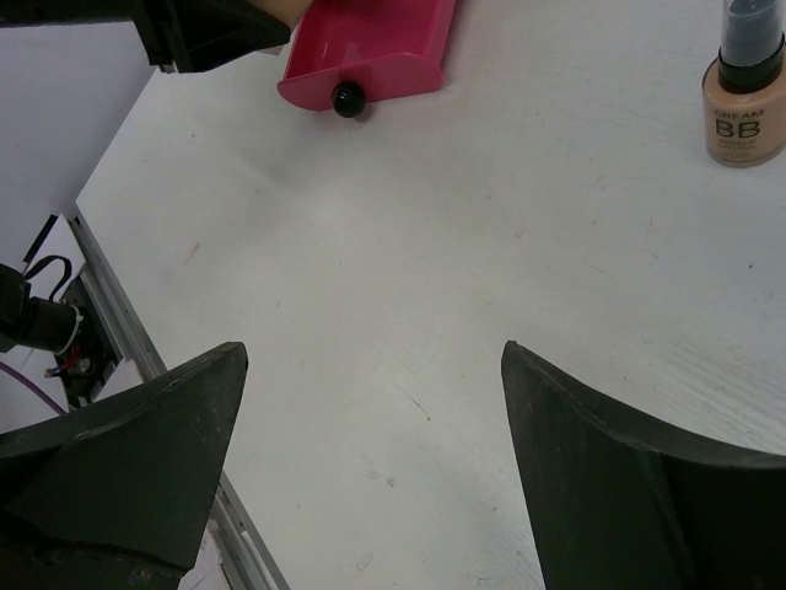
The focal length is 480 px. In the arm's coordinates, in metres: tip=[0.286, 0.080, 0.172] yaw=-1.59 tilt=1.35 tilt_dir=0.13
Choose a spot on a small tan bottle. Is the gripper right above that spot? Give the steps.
Small tan bottle: pixel (743, 85)
Spot straight below the gripper: (531, 428)
Offset right in the image ≈ 0.130 m
Offset up in the image ≈ 0.129 m
Image right, in the arm's axes = (cos(yaw), sin(yaw)) = (cos(-1.59), sin(-1.59)) = (-0.019, -1.000)
Image up, in the arm's axes = (-sin(yaw), cos(yaw)) = (1.000, -0.019)
Move = offset right · image right + offset up · image up = 0.130 · (-0.019, -1.000) + 0.129 · (1.000, -0.019) = (0.127, -0.132) m
New position = tip + move = (0.286, 0.080) + (0.127, -0.132) = (0.413, -0.052) m
Length of the move = √(0.127² + (-0.132)²) = 0.183 m
Lined up (within 0.02 m)? 0.183 ≥ 0.02, so no
